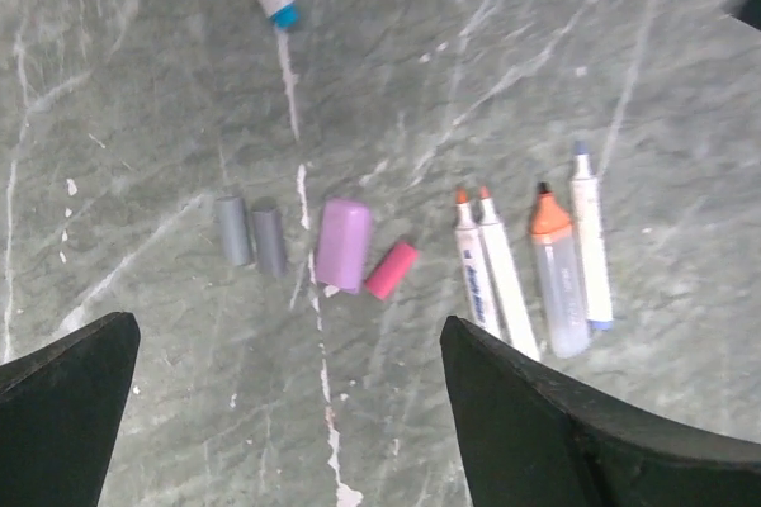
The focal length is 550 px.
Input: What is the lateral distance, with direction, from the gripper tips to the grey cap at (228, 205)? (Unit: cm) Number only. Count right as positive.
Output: -3.3
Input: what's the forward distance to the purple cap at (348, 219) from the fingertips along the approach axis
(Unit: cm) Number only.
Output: 9.2
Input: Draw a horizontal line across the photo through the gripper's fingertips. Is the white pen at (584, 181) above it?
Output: Yes.
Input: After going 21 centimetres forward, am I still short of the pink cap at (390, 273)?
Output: No.
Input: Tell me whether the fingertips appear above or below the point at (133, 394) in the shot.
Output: Above.
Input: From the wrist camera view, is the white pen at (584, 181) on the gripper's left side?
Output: No.
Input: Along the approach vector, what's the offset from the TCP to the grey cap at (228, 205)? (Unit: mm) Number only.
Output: 96
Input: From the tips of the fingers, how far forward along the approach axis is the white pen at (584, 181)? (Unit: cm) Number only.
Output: 14.2
